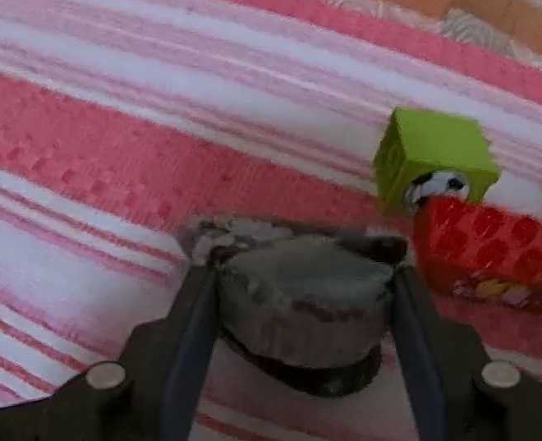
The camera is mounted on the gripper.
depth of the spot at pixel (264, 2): 29.3 centimeters
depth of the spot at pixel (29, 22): 24.6 centimeters
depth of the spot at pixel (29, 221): 16.7 centimeters
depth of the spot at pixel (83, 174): 18.5 centimeters
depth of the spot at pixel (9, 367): 13.3 centimeters
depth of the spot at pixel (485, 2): 30.0 centimeters
